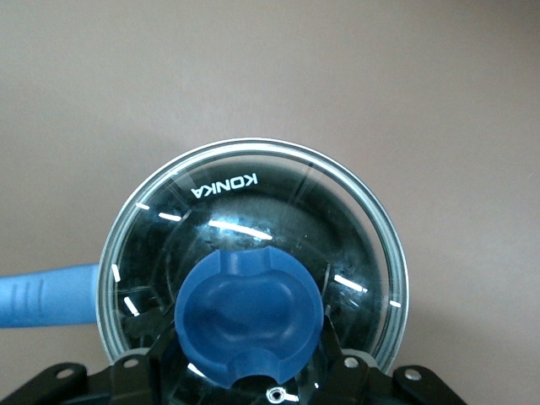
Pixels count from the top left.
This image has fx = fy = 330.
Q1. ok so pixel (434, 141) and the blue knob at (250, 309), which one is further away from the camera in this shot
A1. pixel (434, 141)

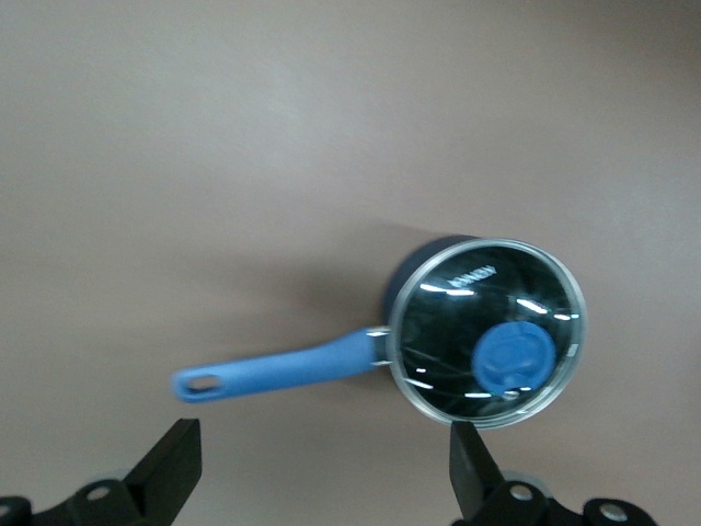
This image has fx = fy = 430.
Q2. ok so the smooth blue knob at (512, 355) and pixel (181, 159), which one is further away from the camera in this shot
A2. pixel (181, 159)

